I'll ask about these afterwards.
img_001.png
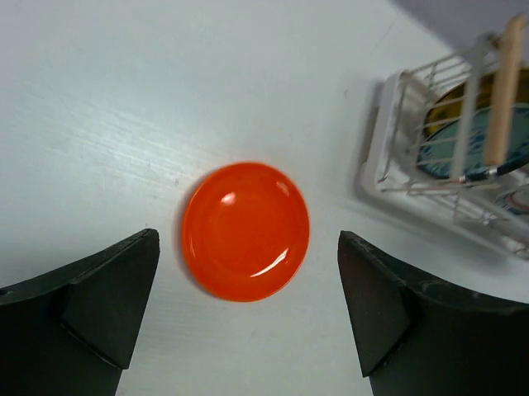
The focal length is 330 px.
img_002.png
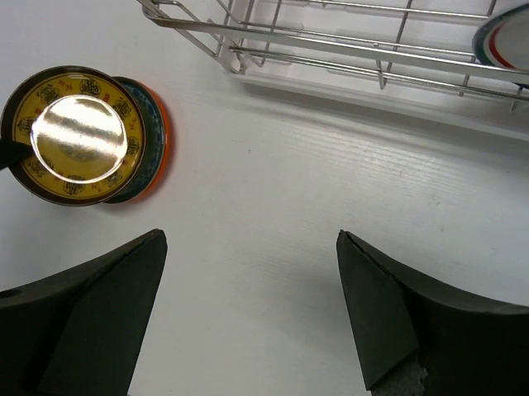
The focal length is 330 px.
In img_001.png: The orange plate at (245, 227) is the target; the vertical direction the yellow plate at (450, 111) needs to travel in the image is down.
